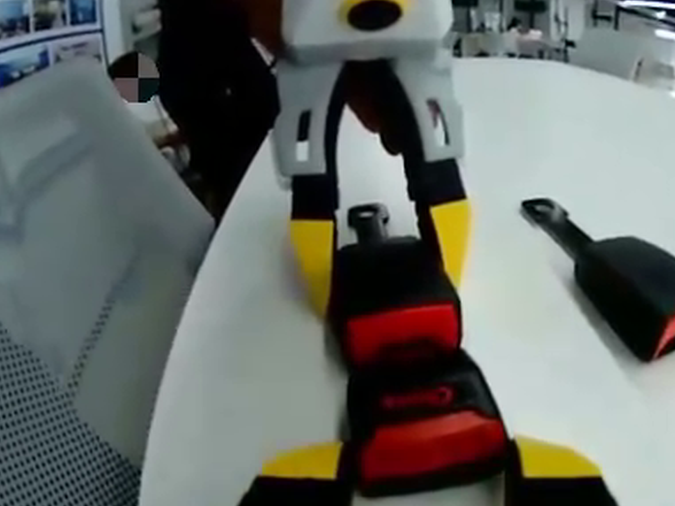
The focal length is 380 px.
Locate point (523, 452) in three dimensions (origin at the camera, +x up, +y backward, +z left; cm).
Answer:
(-5.5, -8.3, -4.9)

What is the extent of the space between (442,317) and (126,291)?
0.196 m

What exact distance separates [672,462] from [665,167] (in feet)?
1.219

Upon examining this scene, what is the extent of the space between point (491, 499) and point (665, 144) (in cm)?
53.9

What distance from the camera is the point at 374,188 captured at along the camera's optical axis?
1.018 ft

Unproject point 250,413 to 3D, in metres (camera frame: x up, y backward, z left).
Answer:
(-0.066, -0.146, 0.039)

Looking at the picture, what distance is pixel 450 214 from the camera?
0.173 metres

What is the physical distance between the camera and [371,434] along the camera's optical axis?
0.336ft

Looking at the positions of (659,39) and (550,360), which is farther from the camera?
(659,39)

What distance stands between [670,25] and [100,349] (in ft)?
21.910

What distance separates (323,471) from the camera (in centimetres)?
8.7

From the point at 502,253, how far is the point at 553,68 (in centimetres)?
123.8

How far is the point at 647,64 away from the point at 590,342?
20.669ft

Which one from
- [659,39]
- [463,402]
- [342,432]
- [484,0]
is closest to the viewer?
[463,402]

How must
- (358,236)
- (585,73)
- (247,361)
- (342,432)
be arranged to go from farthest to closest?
(585,73)
(358,236)
(247,361)
(342,432)

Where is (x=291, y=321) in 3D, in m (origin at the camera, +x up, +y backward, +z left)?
(-0.034, -0.191, 0.024)

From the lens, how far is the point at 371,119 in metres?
0.209

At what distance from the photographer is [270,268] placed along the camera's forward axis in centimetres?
23.6

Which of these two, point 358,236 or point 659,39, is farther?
point 659,39

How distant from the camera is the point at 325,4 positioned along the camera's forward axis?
0.126 meters

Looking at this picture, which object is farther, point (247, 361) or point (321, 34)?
point (247, 361)

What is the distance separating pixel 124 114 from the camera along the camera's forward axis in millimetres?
252

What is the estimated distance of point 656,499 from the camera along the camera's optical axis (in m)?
0.072
